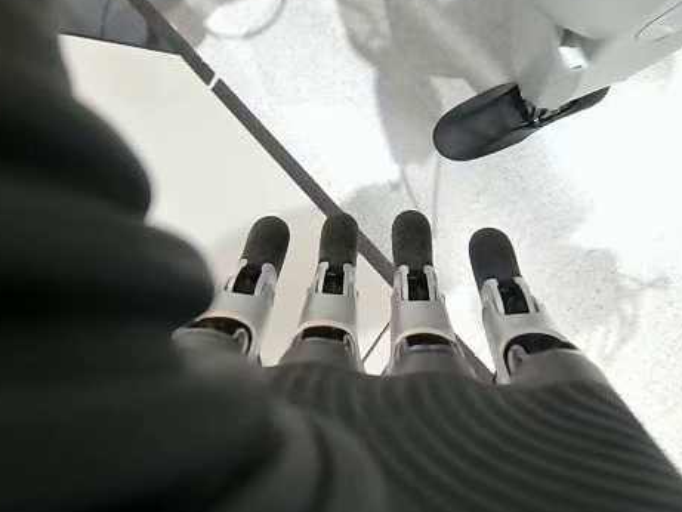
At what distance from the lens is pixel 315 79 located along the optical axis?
0.535 m

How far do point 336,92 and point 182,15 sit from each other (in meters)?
0.236

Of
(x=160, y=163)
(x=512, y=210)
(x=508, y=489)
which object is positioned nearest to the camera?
(x=508, y=489)

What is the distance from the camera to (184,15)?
565 mm

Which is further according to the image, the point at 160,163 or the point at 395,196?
the point at 395,196

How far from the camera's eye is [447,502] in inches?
2.13

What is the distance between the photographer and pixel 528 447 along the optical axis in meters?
0.061

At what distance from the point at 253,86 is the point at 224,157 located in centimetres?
17.4

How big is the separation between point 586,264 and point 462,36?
279 mm

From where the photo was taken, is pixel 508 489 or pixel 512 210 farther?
pixel 512 210

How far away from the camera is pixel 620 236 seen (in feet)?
1.491

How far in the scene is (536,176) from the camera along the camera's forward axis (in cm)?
46.9

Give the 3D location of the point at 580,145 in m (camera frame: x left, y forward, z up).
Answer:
(-0.246, 0.444, 0.113)

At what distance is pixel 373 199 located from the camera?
54.8cm

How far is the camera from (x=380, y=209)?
0.548 meters

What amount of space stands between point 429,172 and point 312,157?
151 mm

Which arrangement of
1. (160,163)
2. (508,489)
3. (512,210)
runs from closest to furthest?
(508,489) → (160,163) → (512,210)

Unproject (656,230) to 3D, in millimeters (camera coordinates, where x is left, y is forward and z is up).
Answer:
(-319, 441, 27)

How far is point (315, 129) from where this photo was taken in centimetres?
55.0

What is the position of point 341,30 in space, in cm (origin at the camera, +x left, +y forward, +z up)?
(0.0, 50.8, 26.7)

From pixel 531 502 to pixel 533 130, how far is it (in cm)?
44.6

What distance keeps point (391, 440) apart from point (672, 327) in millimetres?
528

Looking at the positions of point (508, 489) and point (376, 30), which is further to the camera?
point (376, 30)
